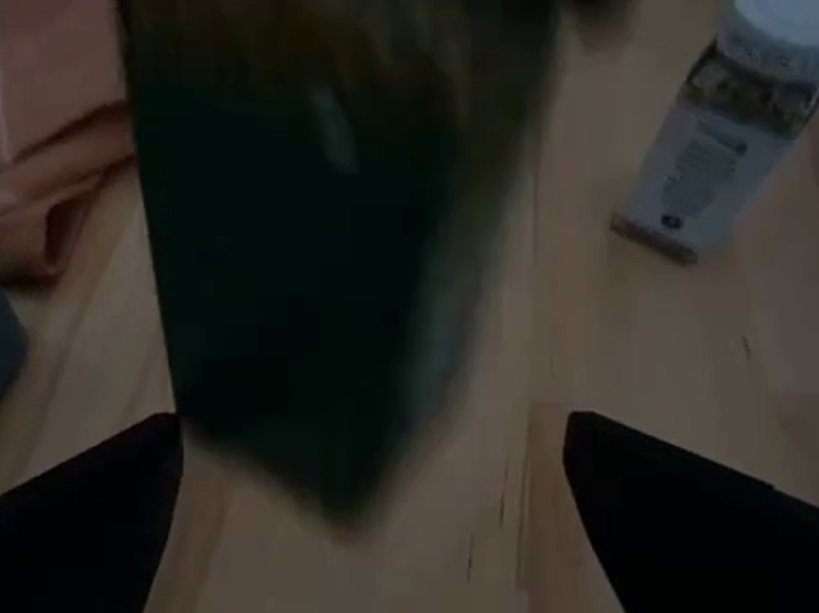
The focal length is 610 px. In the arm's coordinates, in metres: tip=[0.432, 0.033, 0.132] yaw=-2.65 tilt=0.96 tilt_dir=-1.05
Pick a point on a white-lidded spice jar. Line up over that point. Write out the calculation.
White-lidded spice jar: pixel (793, 36)
Going straight down, the gripper lands at: (371, 600)
Gap right in the image ~ 0.139 m
Gap up in the image ~ 0.141 m
Image right, in the arm's axes = (cos(yaw), sin(yaw)) = (cos(-2.65), sin(-2.65)) = (-0.882, -0.472)
Image up, in the arm's axes = (-sin(yaw), cos(yaw)) = (0.472, -0.882)
Move = gap right * image right + gap up * image up = 0.139 * (-0.882, -0.472) + 0.141 * (0.472, -0.882) = (-0.056, -0.190) m
New position = tip + move = (0.432, 0.033) + (-0.056, -0.190) = (0.376, -0.157) m
Distance to move = sqrt((-0.056)**2 + (-0.190)**2) = 0.198 m
Lined up to begin with (within 0.02 m)? 0.198 >= 0.02, so no
